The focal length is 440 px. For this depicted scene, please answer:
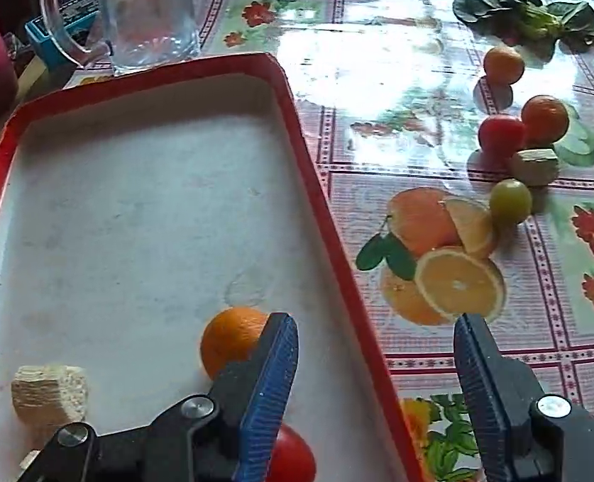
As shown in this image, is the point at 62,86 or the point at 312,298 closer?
the point at 312,298

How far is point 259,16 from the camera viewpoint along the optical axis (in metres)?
0.383

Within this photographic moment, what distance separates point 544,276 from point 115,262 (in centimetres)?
23.5

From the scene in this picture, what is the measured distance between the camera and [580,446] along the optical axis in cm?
5.9

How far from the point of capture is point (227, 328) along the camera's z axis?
169mm

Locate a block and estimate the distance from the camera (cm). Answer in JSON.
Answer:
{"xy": [49, 391], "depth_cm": 15.8}

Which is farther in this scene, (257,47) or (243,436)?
(257,47)

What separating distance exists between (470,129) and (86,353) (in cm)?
27.9

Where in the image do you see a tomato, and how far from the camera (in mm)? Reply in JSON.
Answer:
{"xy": [294, 462], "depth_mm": 144}

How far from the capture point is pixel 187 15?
12.37 inches

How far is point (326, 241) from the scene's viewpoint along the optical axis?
0.696 feet

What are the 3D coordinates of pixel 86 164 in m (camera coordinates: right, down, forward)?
(-0.145, -0.049, 0.271)

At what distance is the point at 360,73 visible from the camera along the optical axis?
325mm

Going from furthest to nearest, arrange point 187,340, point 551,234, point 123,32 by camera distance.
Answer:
point 123,32, point 551,234, point 187,340

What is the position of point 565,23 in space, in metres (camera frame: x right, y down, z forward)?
(0.280, -0.234, 0.361)

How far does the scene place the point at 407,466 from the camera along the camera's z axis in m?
0.146

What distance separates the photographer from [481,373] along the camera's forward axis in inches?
3.46

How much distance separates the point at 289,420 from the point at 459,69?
0.301 m

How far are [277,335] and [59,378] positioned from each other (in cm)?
11.7
